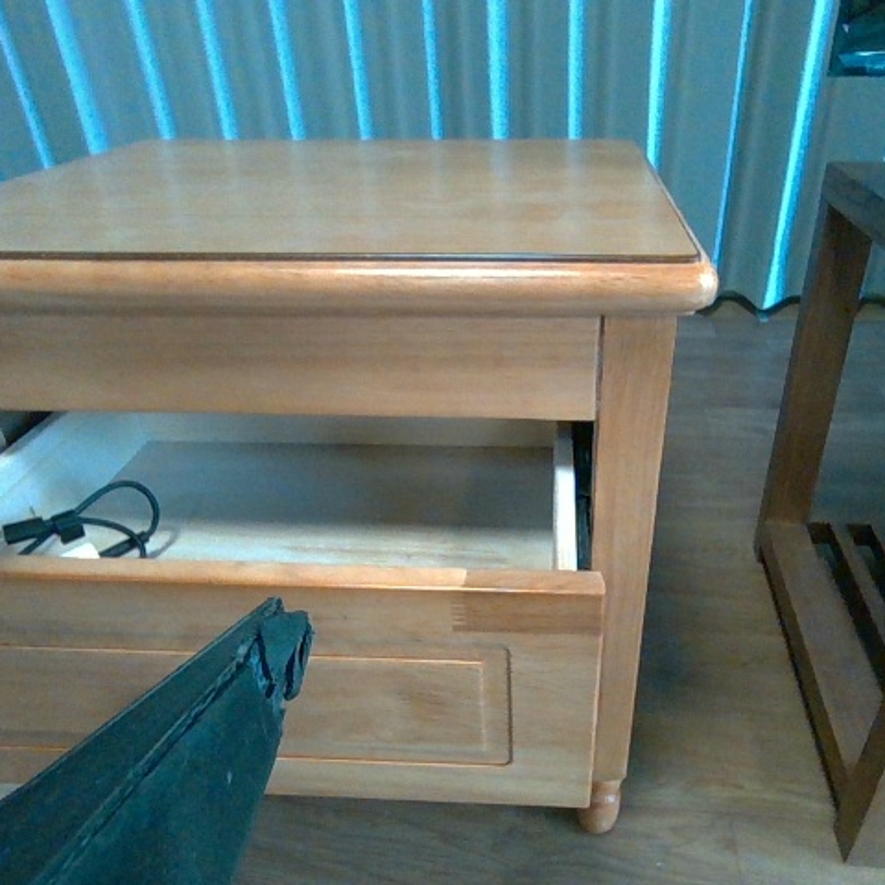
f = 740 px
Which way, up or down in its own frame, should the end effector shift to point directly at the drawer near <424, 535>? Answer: Down
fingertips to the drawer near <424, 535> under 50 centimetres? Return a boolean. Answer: True
